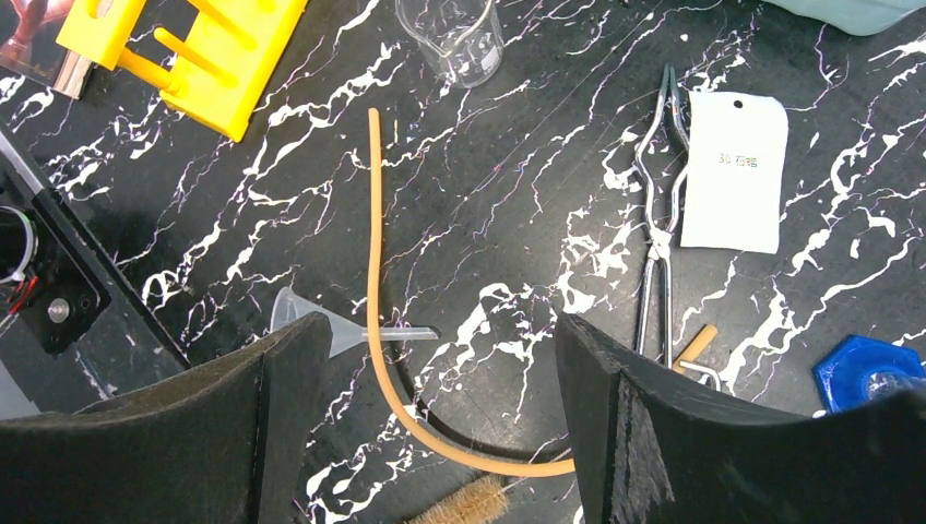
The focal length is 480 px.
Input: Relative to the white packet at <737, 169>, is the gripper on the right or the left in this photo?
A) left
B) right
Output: A) left
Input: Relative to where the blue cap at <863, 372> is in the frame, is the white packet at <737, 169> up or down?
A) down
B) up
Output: B) up
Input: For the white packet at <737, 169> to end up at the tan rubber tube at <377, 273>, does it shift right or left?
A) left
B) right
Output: A) left
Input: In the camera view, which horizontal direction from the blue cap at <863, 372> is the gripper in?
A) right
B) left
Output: B) left
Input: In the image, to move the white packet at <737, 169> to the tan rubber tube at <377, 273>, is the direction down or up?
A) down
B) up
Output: A) down
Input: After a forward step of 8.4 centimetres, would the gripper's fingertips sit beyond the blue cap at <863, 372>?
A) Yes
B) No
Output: A) Yes
